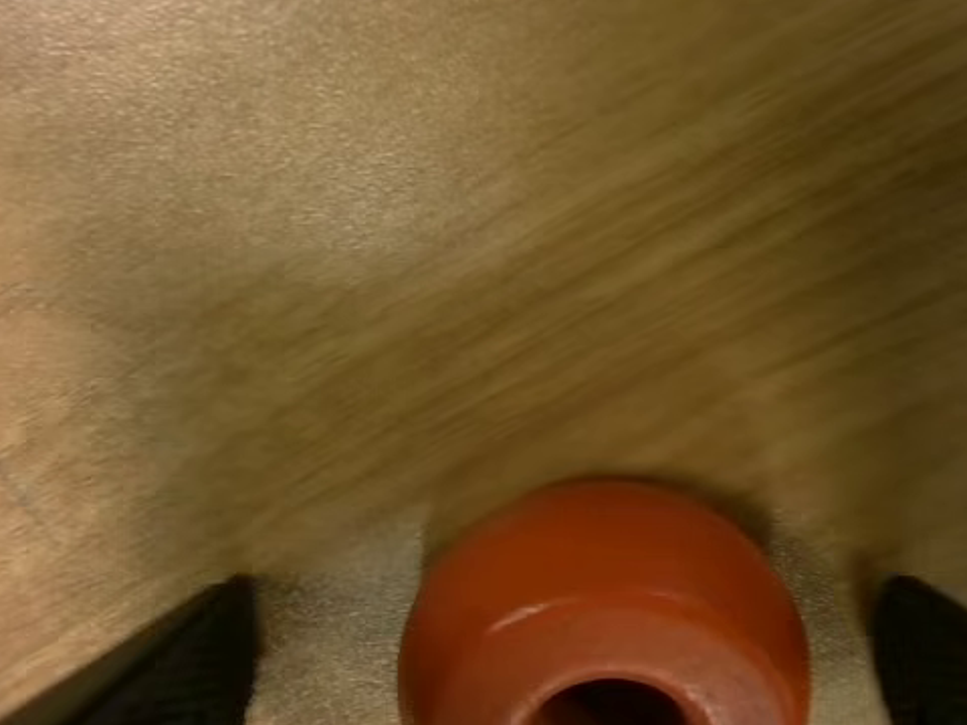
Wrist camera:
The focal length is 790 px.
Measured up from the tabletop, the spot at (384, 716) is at 0.000 metres.
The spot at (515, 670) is 0.021 metres above the tabletop.
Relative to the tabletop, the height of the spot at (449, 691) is 0.020 metres.
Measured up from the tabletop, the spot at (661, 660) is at 0.021 metres.
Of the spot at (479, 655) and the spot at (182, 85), the spot at (182, 85) is lower.
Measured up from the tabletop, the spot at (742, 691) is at 0.021 metres.
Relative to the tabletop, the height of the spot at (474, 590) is 0.016 metres.
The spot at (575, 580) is 0.018 metres above the tabletop.
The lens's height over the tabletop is 0.079 metres.
